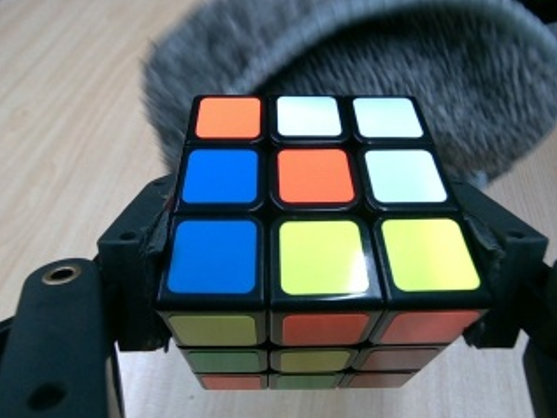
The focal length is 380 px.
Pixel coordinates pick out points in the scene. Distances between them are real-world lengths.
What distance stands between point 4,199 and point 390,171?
0.29 metres

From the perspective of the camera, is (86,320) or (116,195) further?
(116,195)

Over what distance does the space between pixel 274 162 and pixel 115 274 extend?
4.0cm

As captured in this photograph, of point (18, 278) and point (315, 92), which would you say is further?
point (18, 278)

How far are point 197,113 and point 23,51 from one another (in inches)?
16.95

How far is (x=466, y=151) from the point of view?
117mm

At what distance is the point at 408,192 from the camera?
0.267 feet

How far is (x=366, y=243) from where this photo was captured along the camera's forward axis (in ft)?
0.25

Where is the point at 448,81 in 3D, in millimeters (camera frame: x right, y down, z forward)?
(49, -37, 110)

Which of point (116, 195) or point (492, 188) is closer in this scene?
point (492, 188)

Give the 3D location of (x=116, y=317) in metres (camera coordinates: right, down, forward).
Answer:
(-0.032, 0.021, 0.075)

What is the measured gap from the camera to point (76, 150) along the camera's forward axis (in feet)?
0.97

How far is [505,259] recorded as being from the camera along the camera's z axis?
0.240 ft

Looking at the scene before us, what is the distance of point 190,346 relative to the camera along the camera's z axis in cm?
8.3

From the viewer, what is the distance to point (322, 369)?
95 millimetres

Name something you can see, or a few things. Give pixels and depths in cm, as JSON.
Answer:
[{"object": "colour cube", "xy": [317, 204], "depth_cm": 8.0}]

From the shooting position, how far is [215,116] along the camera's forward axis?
9.1 cm
